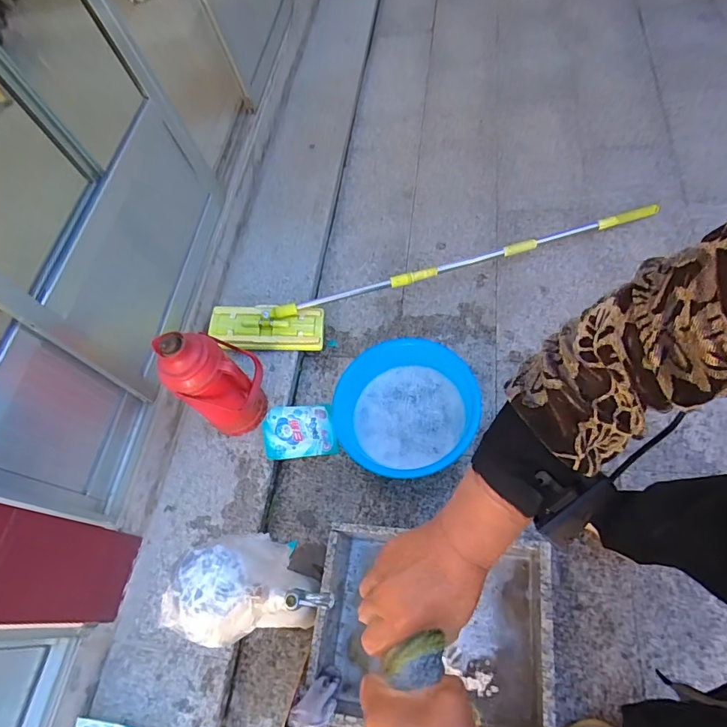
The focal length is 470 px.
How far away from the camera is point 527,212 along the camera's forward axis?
1547mm

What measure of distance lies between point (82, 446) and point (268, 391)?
0.467m

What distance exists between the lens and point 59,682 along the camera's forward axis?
99.2 cm

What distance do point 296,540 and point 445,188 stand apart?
4.280ft

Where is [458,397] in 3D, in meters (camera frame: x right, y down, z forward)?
(0.265, 0.094, 1.281)

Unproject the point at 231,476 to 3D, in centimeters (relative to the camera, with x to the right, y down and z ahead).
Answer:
(-34.7, 29.9, 123.9)

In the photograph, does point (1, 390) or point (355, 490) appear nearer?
point (1, 390)

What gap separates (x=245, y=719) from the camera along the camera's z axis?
1.037 metres

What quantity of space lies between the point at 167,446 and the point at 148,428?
74 millimetres

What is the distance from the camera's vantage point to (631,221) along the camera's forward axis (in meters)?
1.428

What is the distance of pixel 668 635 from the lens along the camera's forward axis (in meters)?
0.948

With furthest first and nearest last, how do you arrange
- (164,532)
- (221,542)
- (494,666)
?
1. (164,532)
2. (494,666)
3. (221,542)

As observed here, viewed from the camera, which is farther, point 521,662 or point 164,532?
point 164,532

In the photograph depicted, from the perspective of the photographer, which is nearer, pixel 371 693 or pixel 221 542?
pixel 371 693

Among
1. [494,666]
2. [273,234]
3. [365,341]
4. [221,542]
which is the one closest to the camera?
[221,542]

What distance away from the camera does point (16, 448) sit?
0.969 metres

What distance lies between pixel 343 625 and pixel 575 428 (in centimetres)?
94.8

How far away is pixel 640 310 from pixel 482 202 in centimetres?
146.8

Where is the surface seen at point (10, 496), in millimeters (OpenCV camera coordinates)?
(-655, 247, 888)

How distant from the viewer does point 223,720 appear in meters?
1.045

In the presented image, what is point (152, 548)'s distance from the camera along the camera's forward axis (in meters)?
1.190

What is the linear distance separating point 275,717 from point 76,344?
3.077ft

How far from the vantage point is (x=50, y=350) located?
40.22 inches
